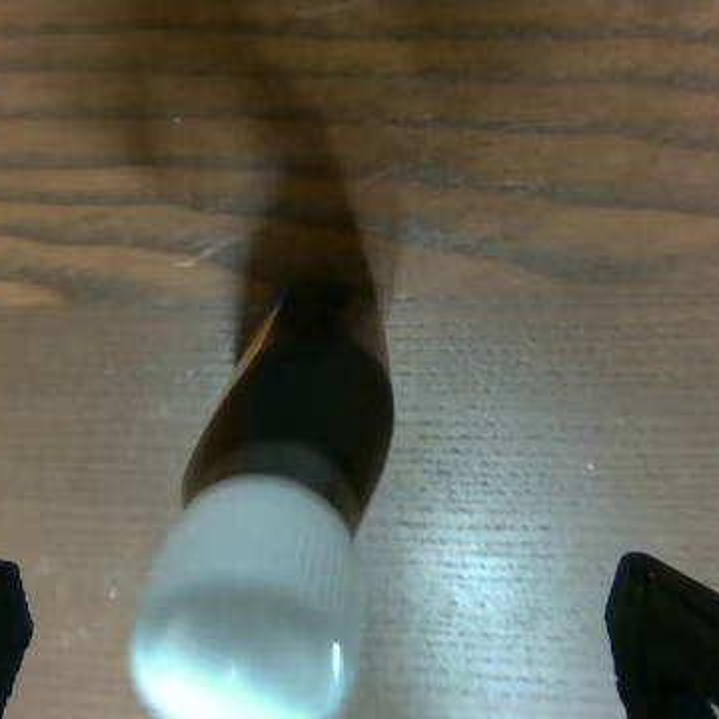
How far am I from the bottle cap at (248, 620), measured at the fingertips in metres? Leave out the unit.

0.021

